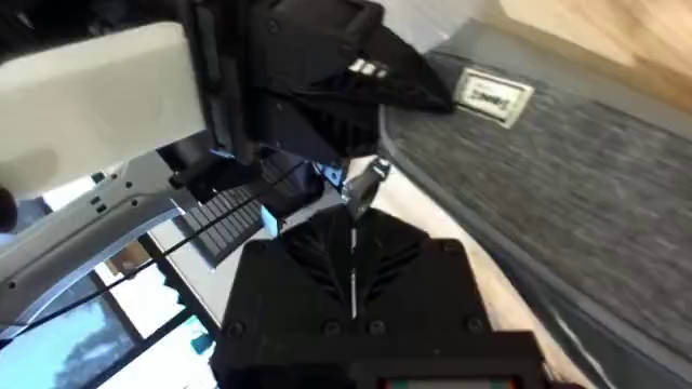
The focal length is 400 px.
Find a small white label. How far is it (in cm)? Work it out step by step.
Position in the image: (491, 96)
Endpoints: (459, 82), (522, 108)
Size in the image = √((522 − 459)² + (108 − 82)²) = 68 px
Real size ≈ 3.3 cm
Distance from the camera = focal length × real size / size in the image = 400 × 3.3 / 68 = 19.4 cm
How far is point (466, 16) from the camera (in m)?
0.23
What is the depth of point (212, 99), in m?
0.20
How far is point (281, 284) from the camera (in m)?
0.13
